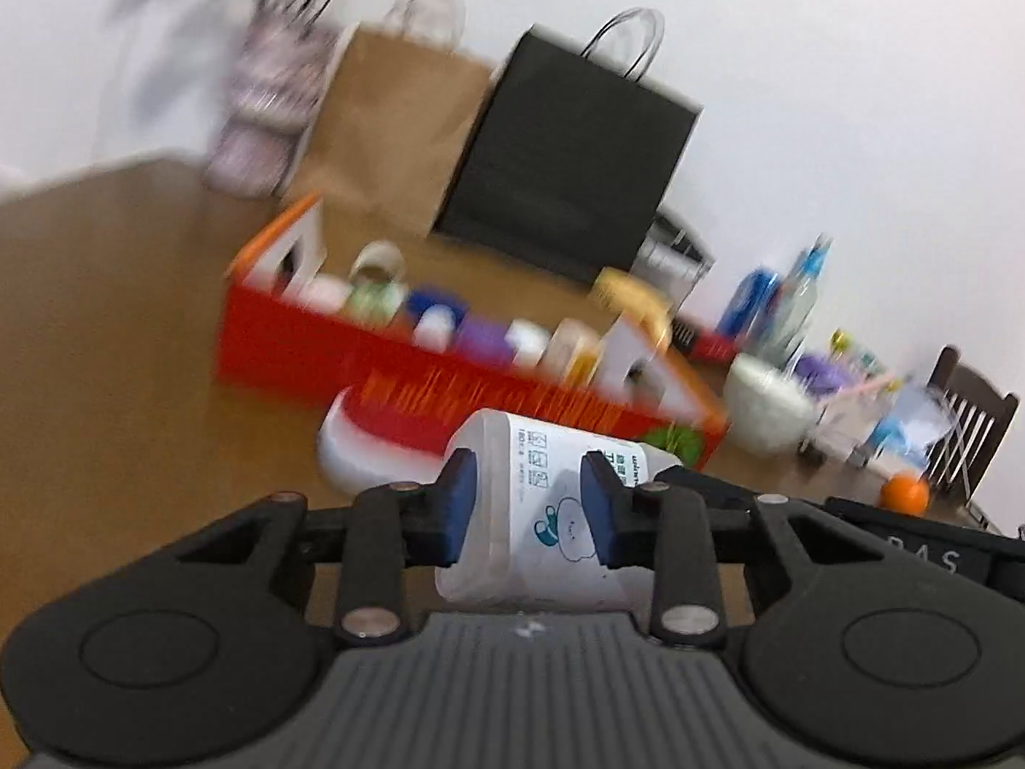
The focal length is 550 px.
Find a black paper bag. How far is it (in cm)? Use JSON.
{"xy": [572, 157], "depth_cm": 66.3}
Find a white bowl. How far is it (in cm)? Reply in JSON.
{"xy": [765, 412], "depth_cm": 51.7}
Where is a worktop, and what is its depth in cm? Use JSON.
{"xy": [98, 310], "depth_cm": 26.7}
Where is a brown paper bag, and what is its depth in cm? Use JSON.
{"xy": [389, 135], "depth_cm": 66.2}
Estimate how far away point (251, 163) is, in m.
0.615
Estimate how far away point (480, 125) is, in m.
0.657
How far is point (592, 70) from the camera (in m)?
0.629
